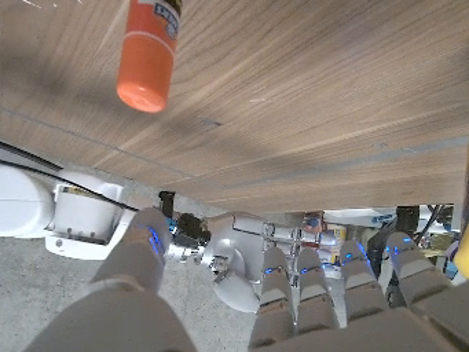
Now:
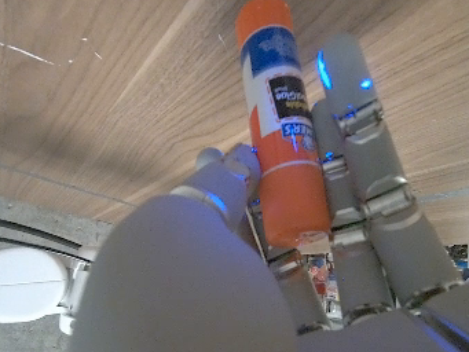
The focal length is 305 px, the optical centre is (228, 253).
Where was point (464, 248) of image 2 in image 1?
[449, 210]
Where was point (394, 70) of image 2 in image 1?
[338, 23]
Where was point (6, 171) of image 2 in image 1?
[7, 114]
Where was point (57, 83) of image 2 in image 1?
[45, 26]
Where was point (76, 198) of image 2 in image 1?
[74, 145]
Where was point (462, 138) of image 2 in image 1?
[413, 91]
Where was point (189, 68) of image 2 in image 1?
hidden
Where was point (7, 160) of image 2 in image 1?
[7, 102]
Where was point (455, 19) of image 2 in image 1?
out of view
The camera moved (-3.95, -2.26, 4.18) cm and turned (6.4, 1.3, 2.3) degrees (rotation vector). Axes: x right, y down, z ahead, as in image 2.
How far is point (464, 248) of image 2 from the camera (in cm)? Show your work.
In image 1: (449, 210)
Lens distortion: small
With the camera's turn undone = (449, 210) rotated by (-6.4, -1.3, -2.3) degrees = (435, 236)
Parallax in x = 435 - 464 = -29 px
Pixels from centre = 435 - 228 = 207 px
Depth = (focal length * move right - pixels from centre * move ahead) / parallax = (305 * (-3.95) - 207 * 4.18) / (-29) = (-1204.75 - 865.26) / (-29) = -2070.01 / (-29) = 71.4 cm
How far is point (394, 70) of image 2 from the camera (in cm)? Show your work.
In image 1: (338, 23)
Lens distortion: small, but non-square pixels can throw off triangulation
Estimated depth ≈ 20.2 cm
